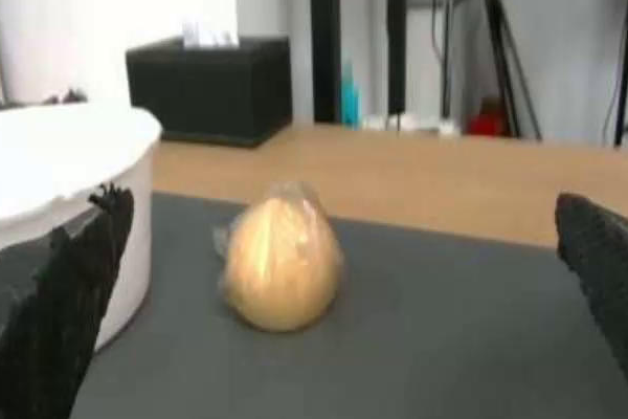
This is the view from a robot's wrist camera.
(1) 1 in wide hole, the wrapped ball seen at <284, 269> pass or not
Solution: no
